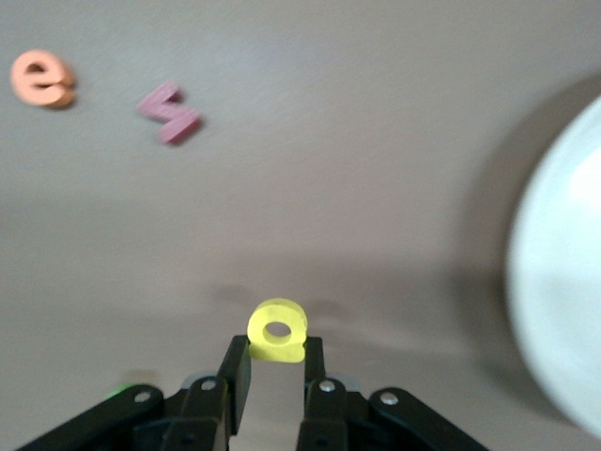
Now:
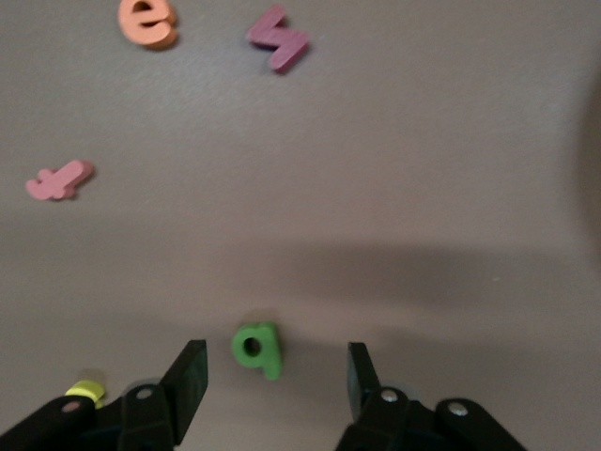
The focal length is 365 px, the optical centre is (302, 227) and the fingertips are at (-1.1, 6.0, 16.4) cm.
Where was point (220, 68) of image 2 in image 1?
[112, 133]
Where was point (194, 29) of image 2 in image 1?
[90, 94]
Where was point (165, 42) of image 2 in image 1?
[58, 104]
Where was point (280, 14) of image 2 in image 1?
[171, 91]
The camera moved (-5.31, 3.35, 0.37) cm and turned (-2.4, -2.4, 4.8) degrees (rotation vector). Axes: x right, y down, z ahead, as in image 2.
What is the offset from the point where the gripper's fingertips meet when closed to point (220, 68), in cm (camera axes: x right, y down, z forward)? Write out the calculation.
In image 1: (112, 133)
Lens distortion: small
Corrected for the turn = (112, 133) rotated by (2.4, 2.4, -4.8) degrees = (121, 134)
Parallax in x = 121 - 220 = -99 px
Pixels from centre = 121 - 302 = -181 px
Depth = (focal length * move right - pixels from centre * move ahead) / parallax = (365 * (-5.31) - (-181) * 0.37) / (-99) = (-1938.15 - (-66.97)) / (-99) = -1871.18 / (-99) = 18.9 cm
Right of the camera = (x - centre x) * depth / focal length = (220 - 302) * 18.9 / 365 = -4.2 cm
Down from the camera = (y - centre y) * depth / focal length = (68 - 227) * 18.9 / 365 = -8.2 cm
From the fingertips = (right, down, depth) - fingertips = (-4.2, -8.2, 18.9) - (-1.1, 6.0, 16.4) = (-3.1, -14.2, 2.5) cm
Is that point where the fingertips would close? no
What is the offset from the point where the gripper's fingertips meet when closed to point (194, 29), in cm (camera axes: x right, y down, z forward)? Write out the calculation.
In image 1: (90, 94)
Lens distortion: small
Corrected for the turn = (90, 94) rotated by (2.4, 2.4, -4.8) degrees = (96, 97)
Parallax in x = 96 - 194 = -98 px
Pixels from centre = 96 - 302 = -206 px
Depth = (focal length * move right - pixels from centre * move ahead) / parallax = (365 * (-5.31) - (-206) * 0.37) / (-98) = (-1938.15 - (-76.22)) / (-98) = -1861.93 / (-98) = 19.0 cm
Right of the camera = (x - centre x) * depth / focal length = (194 - 302) * 19.0 / 365 = -5.6 cm
Down from the camera = (y - centre y) * depth / focal length = (29 - 227) * 19.0 / 365 = -10.3 cm
From the fingertips = (right, down, depth) - fingertips = (-5.6, -10.3, 19.0) - (-1.1, 6.0, 16.4) = (-4.5, -16.3, 2.6) cm
Is that point where the fingertips would close? no
